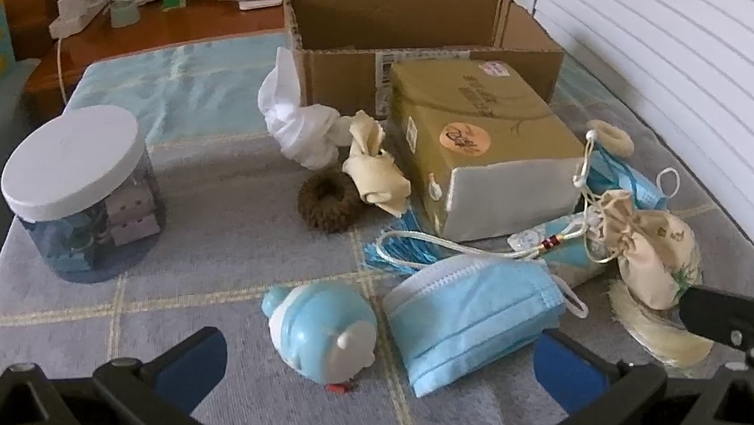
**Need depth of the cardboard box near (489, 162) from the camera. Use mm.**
249 mm

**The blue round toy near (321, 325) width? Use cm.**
4.6 cm

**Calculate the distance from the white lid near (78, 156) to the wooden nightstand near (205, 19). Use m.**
0.563 m

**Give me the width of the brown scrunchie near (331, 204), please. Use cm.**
3.8 cm

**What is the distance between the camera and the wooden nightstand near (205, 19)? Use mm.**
693 mm

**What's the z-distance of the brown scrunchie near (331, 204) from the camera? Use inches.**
11.8 in

